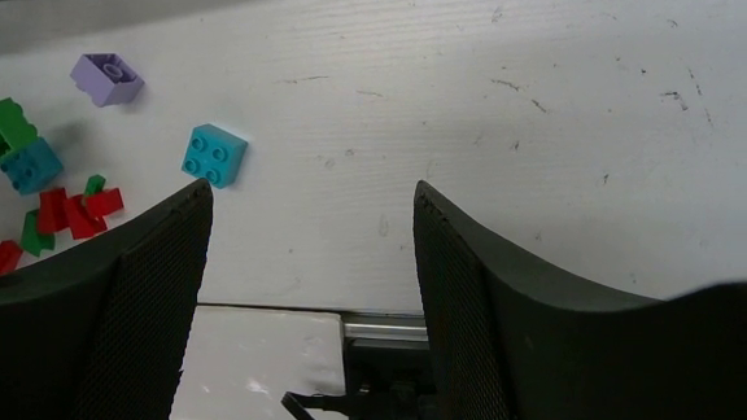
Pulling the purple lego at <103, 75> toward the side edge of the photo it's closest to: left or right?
left
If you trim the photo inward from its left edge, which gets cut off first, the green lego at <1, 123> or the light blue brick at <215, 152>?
the green lego
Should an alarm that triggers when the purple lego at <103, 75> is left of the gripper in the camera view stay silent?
no
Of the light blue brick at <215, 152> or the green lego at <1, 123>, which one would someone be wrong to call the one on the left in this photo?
the light blue brick
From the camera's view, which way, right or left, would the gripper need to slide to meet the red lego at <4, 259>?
left
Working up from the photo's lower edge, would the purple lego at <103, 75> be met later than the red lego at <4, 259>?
yes
